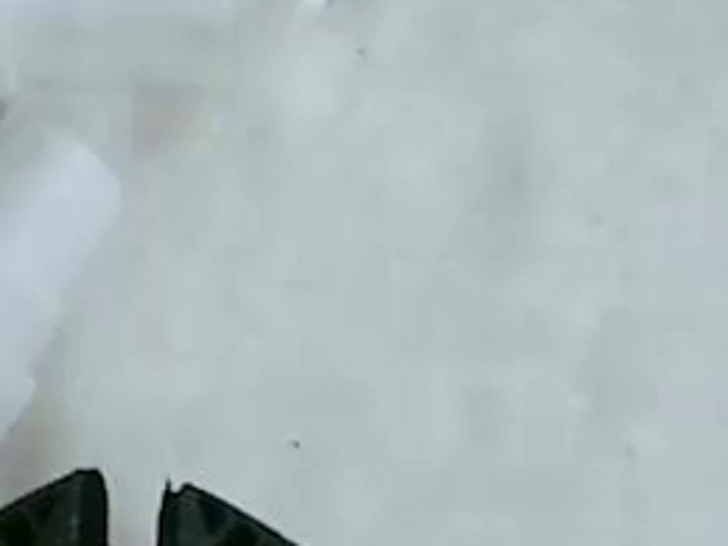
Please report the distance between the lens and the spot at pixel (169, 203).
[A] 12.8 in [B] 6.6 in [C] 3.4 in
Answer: B
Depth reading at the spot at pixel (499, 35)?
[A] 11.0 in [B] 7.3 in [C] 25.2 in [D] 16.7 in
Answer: B
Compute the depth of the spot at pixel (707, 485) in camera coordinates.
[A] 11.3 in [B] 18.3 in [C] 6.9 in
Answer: C
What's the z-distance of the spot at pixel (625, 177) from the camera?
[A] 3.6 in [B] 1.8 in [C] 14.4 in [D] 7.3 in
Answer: D
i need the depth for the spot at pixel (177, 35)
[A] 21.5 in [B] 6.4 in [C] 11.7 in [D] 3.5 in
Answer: B
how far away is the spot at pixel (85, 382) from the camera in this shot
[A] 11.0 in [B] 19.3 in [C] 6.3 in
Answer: C
